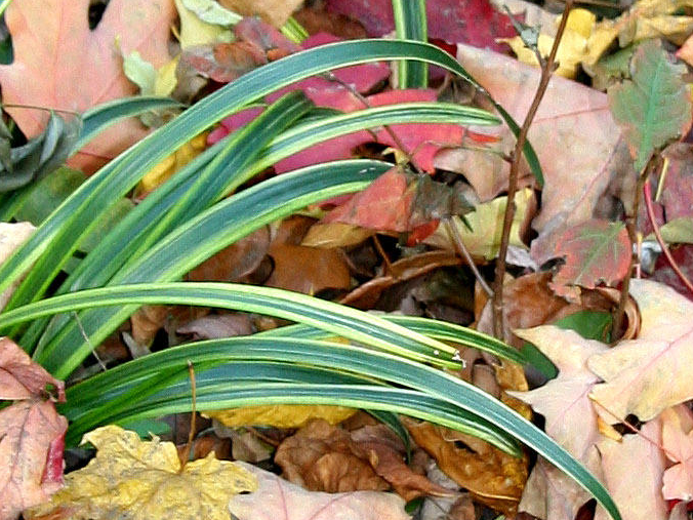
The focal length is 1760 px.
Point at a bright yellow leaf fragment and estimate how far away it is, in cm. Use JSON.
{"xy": [152, 505], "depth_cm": 60.3}
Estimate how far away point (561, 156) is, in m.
0.677
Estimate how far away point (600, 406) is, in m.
0.612
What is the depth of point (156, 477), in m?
0.600
